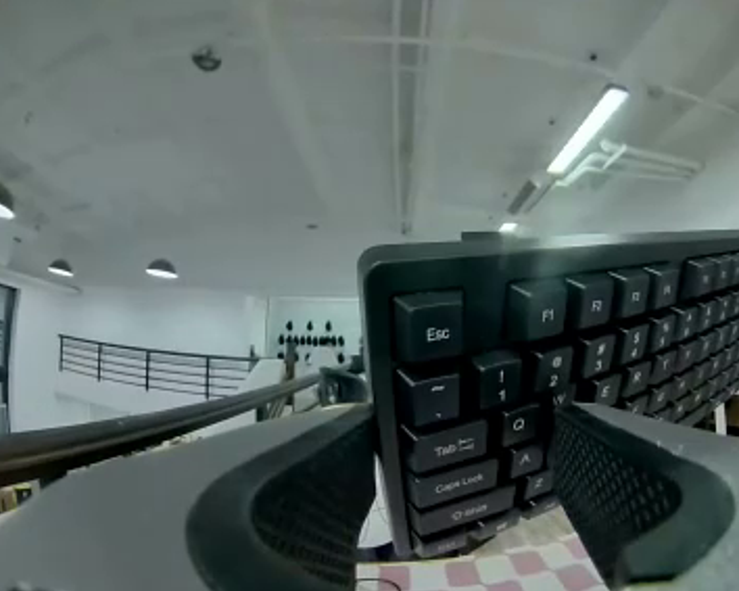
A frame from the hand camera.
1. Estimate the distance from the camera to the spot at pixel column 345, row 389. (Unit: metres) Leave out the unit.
1.20
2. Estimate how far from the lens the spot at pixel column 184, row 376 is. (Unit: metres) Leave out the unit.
6.90
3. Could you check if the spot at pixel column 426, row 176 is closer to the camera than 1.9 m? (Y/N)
N.
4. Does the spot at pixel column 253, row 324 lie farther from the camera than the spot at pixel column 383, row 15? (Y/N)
Y.
